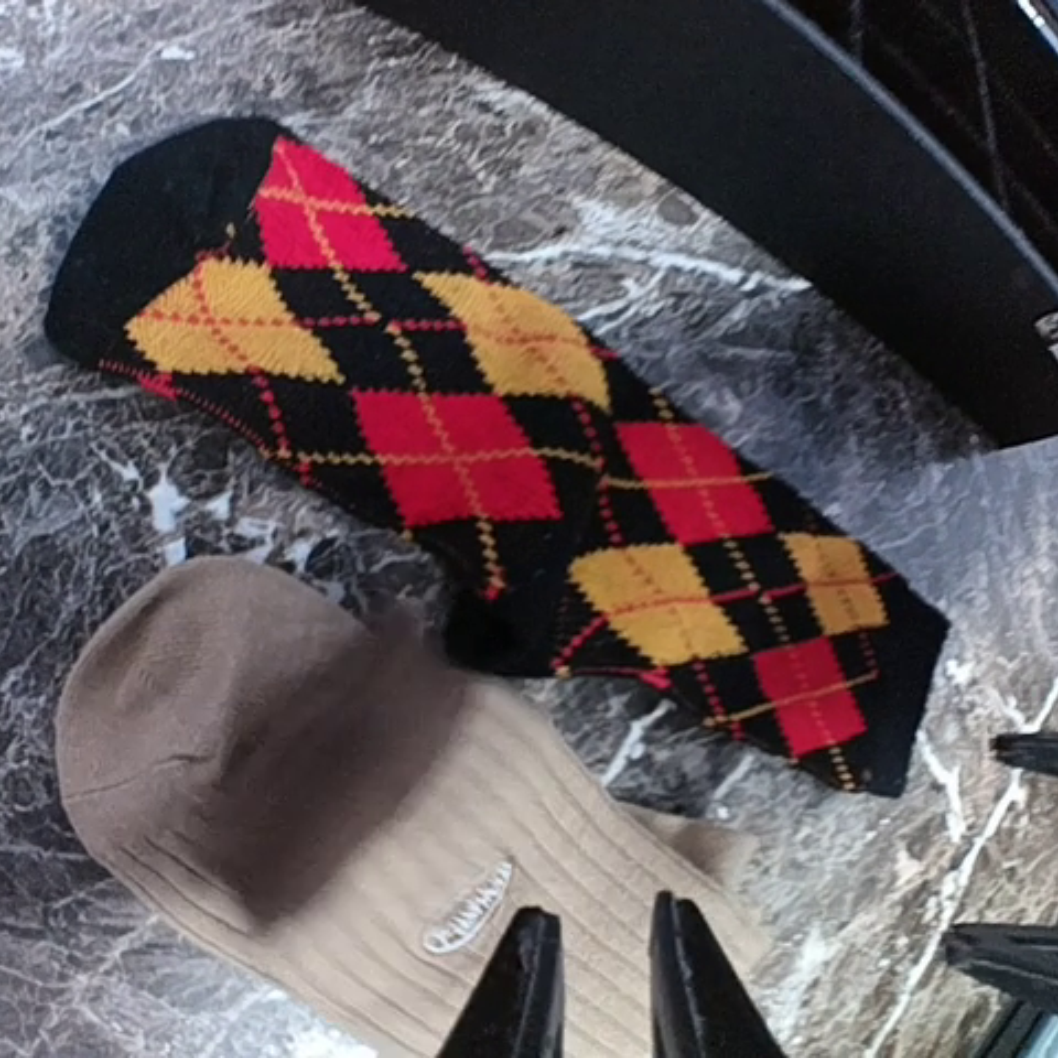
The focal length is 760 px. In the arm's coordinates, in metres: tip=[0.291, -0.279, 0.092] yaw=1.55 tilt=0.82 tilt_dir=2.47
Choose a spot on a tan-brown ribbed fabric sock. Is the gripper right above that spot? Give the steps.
Tan-brown ribbed fabric sock: pixel (340, 810)
Spot straight below the gripper: (450, 853)
Gap right in the picture ≈ -0.022 m
Gap up in the picture ≈ 0.010 m
Picture right, in the arm's axes = (cos(yaw), sin(yaw)) = (cos(1.55), sin(1.55)) = (0.021, 1.000)
Picture up, in the arm's axes = (-sin(yaw), cos(yaw)) = (-1.000, 0.021)
Move = gap right × picture right + gap up × picture up = -0.022 × (0.021, 1.000) + 0.010 × (-1.000, 0.021) = (-0.010, -0.022) m
Target = tip + move = (0.291, -0.279) + (-0.010, -0.022) = (0.281, -0.301) m
Distance to move = √((-0.010)² + (-0.022)²) = 0.024 m
Lined up (within 0.02 m)? 0.024 ≥ 0.02, so no
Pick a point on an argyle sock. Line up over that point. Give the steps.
Argyle sock: pixel (239, 276)
Spot straight below the gripper: (450, 853)
Gap right in the picture ≈ -0.049 m
Gap up in the picture ≈ 0.117 m
Picture right, in the arm's axes = (cos(yaw), sin(yaw)) = (cos(1.55), sin(1.55)) = (0.021, 1.000)
Picture up, in the arm's axes = (-sin(yaw), cos(yaw)) = (-1.000, 0.021)
Move = gap right × picture right + gap up × picture up = -0.049 × (0.021, 1.000) + 0.117 × (-1.000, 0.021) = (-0.118, -0.047) m
Target = tip + move = (0.291, -0.279) + (-0.118, -0.047) = (0.173, -0.326) m
Distance to move = √((-0.118)² + (-0.047)²) = 0.127 m
Already lined up (within 0.02 m)? 0.127 ≥ 0.02, so no
